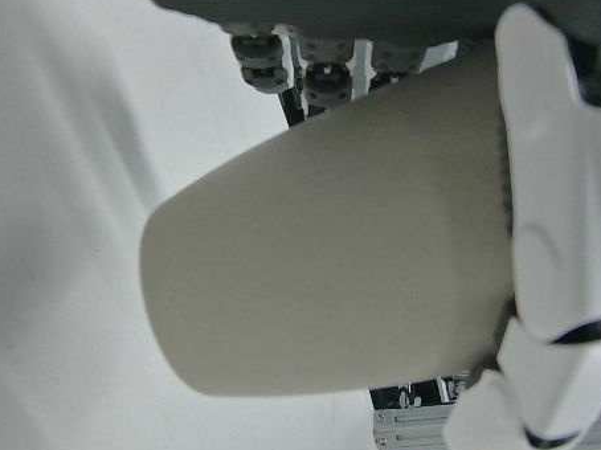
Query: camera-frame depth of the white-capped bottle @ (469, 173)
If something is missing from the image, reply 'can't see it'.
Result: can't see it
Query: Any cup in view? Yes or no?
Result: Yes.
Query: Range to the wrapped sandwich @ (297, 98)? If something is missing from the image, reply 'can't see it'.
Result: can't see it
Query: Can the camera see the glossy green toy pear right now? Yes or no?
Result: No.
